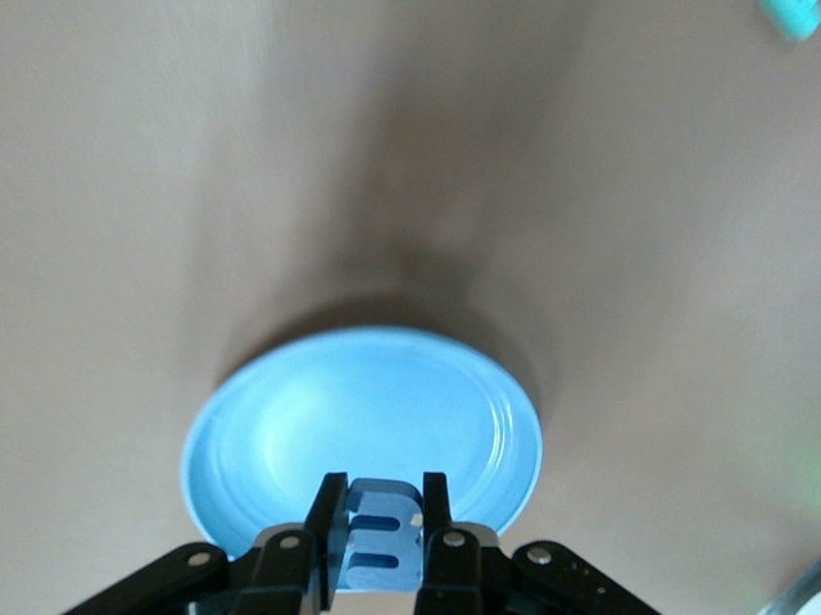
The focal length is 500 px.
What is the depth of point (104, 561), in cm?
31.0
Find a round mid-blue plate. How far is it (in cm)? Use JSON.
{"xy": [366, 402], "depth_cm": 27.3}
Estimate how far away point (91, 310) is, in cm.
23.4
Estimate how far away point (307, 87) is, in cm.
20.3
